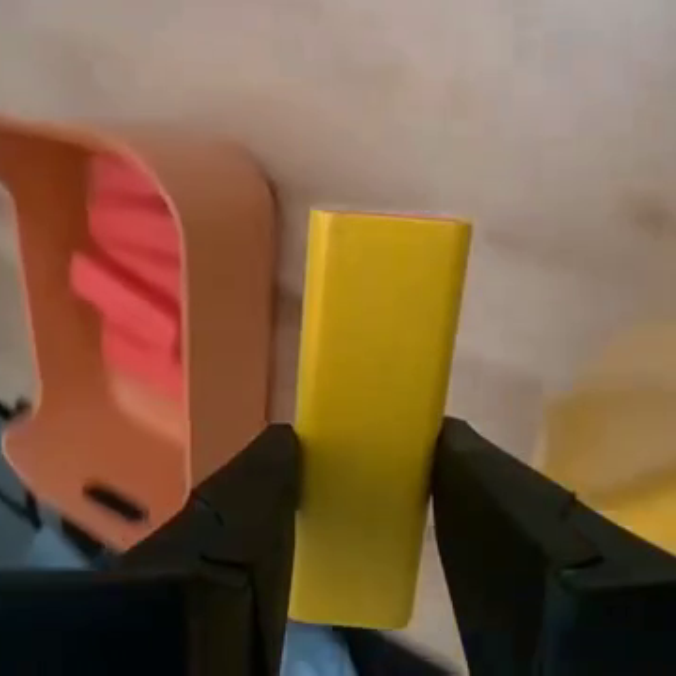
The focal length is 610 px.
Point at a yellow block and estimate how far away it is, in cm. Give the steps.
Pixel: (384, 260)
Edges: (298, 414), (438, 426)
Apparent span = sqrt((438 - 298)^2 + (426 - 414)^2) = 141 px
Real span: about 2.2 cm
Distance from the camera = focal length * real span / apparent span = 610 * 2.2 / 141 = 9.5 cm
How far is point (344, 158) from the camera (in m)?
0.253
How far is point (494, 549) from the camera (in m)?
0.073
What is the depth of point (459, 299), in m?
0.091
